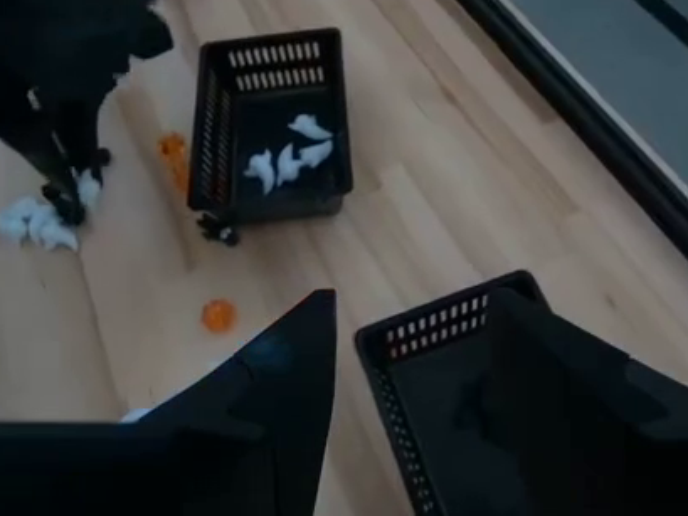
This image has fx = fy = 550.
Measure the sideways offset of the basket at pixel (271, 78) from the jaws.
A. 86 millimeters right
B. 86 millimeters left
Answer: B. 86 millimeters left
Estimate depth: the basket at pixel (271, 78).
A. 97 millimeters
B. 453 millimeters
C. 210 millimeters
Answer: B. 453 millimeters
